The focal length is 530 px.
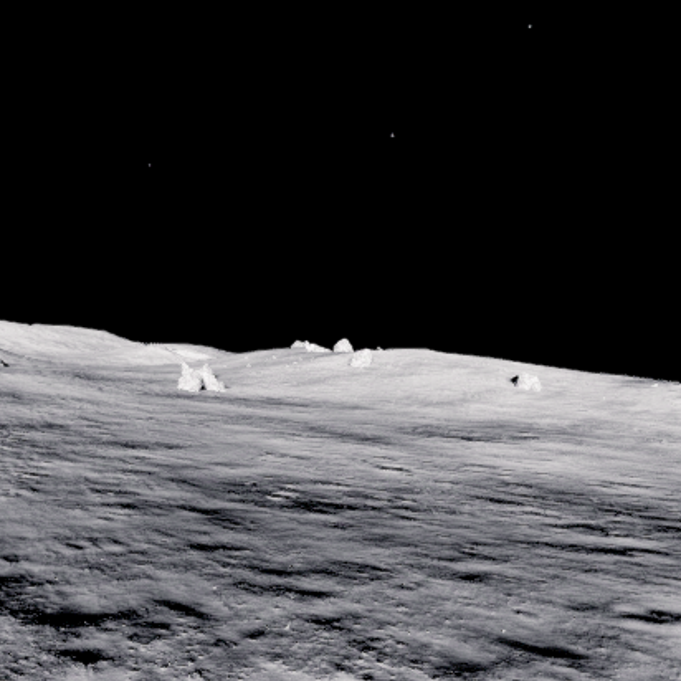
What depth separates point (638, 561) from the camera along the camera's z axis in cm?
1465

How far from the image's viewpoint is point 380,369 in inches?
3200

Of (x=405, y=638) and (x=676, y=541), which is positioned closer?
(x=405, y=638)

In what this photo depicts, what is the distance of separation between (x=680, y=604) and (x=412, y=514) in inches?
278

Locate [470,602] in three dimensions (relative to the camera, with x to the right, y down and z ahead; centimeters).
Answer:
(236, 482, 1065)

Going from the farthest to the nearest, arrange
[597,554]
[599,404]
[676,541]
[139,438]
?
[599,404] → [139,438] → [676,541] → [597,554]

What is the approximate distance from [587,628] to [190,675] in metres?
6.83

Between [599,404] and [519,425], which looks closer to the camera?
[519,425]

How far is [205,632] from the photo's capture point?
8.33m

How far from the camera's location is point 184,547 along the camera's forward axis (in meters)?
11.9

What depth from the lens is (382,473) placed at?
24281 millimetres

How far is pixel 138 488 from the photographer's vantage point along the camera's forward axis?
16859 millimetres

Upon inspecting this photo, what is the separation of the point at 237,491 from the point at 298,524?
3.89 m

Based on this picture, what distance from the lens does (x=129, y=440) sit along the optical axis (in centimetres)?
2664

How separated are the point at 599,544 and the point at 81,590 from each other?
43.9 ft

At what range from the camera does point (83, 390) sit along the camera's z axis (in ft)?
163

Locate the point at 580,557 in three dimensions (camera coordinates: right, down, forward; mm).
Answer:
(5959, 5380, 14395)

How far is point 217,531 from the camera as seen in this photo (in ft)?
43.7

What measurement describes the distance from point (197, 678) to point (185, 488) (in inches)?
430

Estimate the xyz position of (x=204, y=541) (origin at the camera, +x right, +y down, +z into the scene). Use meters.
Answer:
(-3.16, 4.53, 12.48)

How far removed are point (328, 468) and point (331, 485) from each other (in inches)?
145

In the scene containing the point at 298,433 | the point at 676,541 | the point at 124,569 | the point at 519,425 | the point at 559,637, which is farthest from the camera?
the point at 519,425

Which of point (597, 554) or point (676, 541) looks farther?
point (676, 541)
